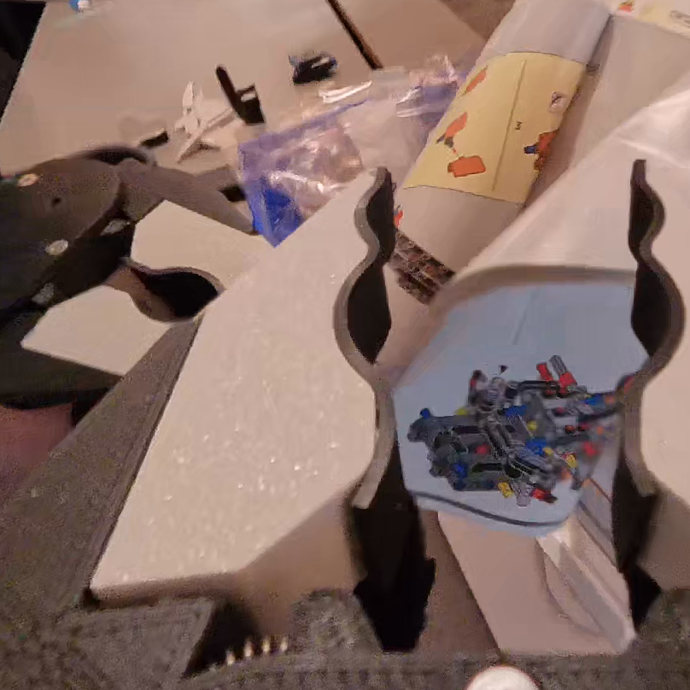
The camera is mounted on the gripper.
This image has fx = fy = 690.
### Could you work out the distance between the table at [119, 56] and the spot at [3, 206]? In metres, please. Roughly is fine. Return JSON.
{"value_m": 1.23}

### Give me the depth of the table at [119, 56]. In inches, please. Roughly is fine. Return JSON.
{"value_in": 53}

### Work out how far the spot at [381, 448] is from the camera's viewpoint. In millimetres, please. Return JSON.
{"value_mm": 78}

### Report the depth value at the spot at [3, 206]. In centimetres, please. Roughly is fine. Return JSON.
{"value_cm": 26}

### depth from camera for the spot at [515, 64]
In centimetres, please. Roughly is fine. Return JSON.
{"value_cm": 29}

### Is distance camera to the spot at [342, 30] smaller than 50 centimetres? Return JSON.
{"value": false}

